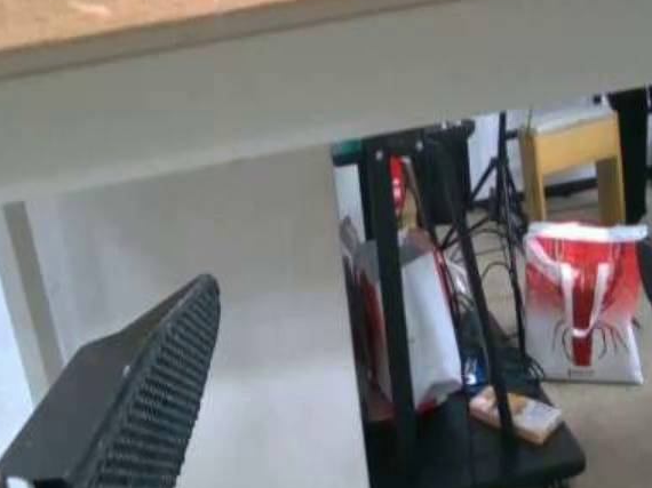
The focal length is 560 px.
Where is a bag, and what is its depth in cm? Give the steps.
Position in the image: (582, 278)
Edges: (525, 302), (635, 303)
Size in the image = sqrt((635 - 525)^2 + (303 - 302)^2) = 110 px
True size: about 25.9 cm
Distance = focal length * true size / size in the image = 560 * 25.9 / 110 = 131.9 cm
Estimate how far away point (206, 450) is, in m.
0.919
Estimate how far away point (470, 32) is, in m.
0.272
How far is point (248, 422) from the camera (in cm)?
91.8
